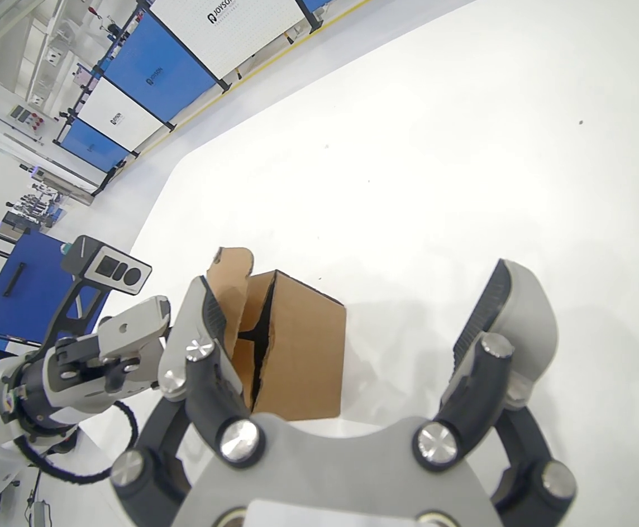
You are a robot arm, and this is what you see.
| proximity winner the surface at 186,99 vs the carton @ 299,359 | The carton @ 299,359 |
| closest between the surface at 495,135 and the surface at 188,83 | The surface at 495,135 |
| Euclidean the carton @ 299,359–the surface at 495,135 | 23.3cm |
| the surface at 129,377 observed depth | 19.0cm |
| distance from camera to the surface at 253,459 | 5.5cm |
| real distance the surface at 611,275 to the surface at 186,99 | 489.1cm |
